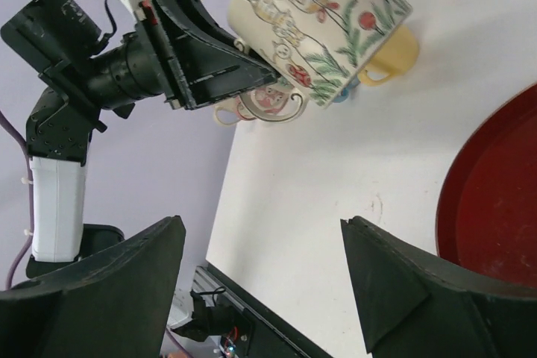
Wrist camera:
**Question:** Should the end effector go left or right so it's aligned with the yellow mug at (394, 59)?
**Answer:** right

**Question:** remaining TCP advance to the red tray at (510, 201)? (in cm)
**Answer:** about 10.7 cm

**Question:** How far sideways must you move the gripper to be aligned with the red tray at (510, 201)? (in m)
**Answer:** 0.257 m to the right

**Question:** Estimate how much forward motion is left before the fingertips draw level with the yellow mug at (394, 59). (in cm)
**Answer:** about 33.7 cm

